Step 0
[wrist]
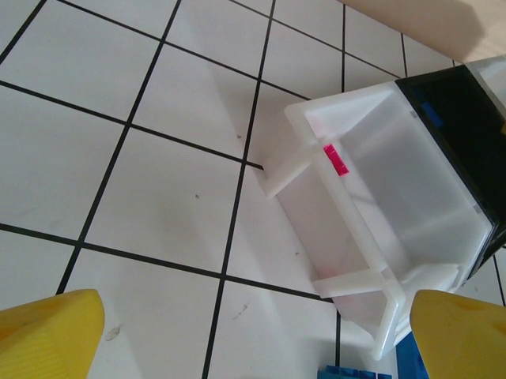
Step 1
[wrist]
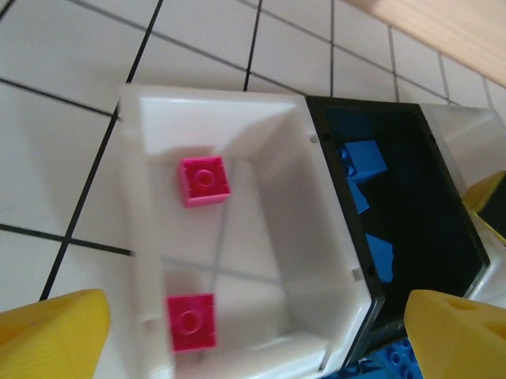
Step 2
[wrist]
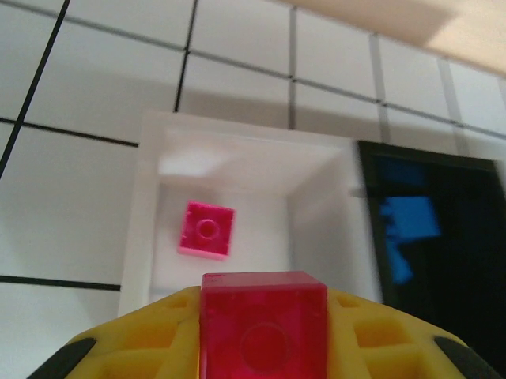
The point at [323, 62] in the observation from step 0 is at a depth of 0.366 meters.
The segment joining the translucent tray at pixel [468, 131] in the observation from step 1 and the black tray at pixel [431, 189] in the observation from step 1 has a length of 0.138 meters.
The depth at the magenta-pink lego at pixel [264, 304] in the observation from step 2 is 0.062 meters.
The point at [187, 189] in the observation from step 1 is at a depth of 0.229 meters.
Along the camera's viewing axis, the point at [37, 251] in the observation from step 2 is 0.187 meters out.
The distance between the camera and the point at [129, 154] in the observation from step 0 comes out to 0.240 meters.
